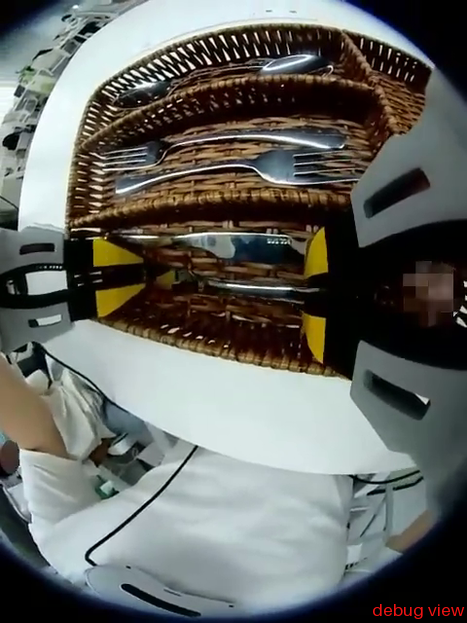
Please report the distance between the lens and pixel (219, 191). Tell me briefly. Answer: Close to 94 millimetres.
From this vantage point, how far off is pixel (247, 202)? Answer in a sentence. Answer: I'd say 96 millimetres.
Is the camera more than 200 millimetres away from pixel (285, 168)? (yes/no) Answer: no
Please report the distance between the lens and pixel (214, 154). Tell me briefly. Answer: Maybe 125 millimetres.
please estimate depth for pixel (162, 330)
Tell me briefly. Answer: Estimated at 128 millimetres.
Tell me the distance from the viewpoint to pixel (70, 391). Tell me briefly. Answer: Looks like 601 millimetres.
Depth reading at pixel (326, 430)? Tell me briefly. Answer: Close to 148 millimetres.
